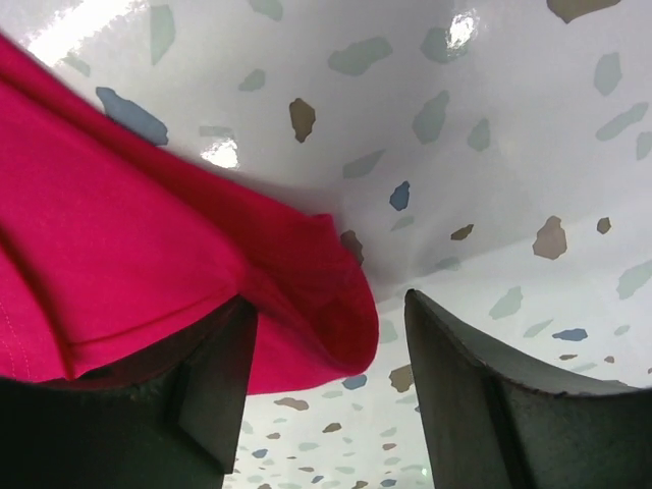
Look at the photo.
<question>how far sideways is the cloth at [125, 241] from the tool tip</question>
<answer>left by 0.069 metres</answer>
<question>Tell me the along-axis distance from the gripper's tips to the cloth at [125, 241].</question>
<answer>around 0.006 metres</answer>
